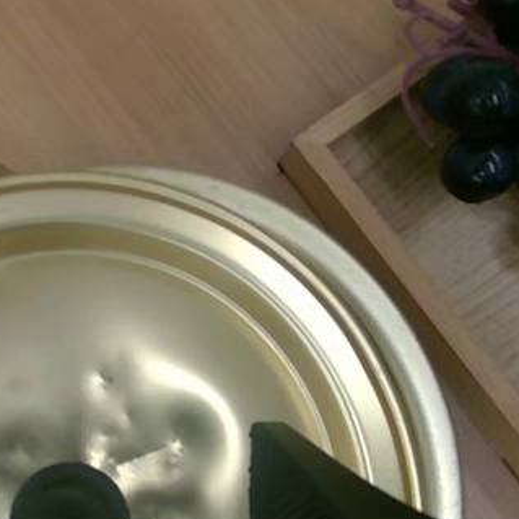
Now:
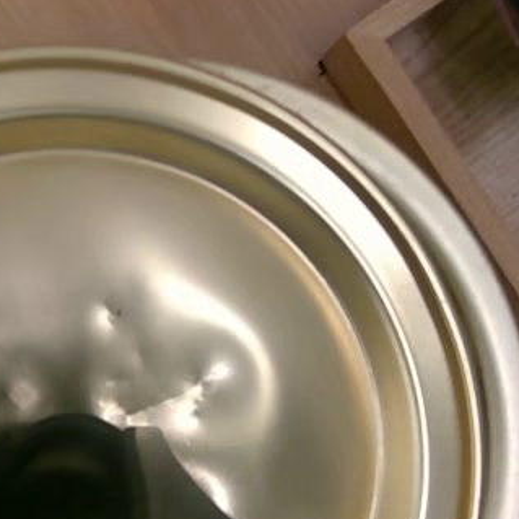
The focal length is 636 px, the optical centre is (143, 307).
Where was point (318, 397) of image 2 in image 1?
hidden
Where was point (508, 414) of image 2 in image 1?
[435, 453]
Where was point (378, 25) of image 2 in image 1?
[319, 133]
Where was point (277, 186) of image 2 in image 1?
[226, 264]
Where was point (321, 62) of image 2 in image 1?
[279, 163]
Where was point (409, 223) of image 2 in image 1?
[337, 292]
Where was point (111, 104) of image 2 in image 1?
[90, 203]
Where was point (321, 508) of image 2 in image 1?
out of view
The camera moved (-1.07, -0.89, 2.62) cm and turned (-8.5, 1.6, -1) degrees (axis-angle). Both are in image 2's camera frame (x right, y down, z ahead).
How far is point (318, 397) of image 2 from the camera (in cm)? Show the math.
In image 1: hidden, so can't triangulate
Depth ~ 14.3 cm
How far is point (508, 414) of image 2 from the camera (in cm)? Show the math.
In image 1: (435, 453)
Lens distortion: small
Without the rotation = (435, 453) rotated by (8.5, -1.6, 1) degrees = (406, 360)
Shift in x = 406 - 508 = -102 px
Pixels from centre = 406 - 143 = 263 px
Depth = (focal length * move right - pixels from centre * move ahead) / shift = (636 * (-1.07) - 263 * 2.62) / (-102) = (-680.52 - 689.06) / (-102) = -1369.58 / (-102) = 13.4 cm
